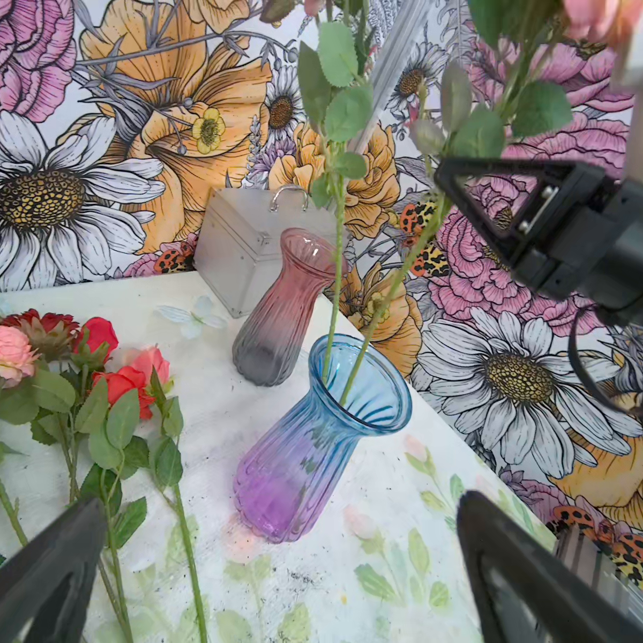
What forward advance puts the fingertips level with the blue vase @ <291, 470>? 186 millimetres
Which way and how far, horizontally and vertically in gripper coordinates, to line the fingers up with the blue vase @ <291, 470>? 6 millimetres to the right / 200 millimetres down
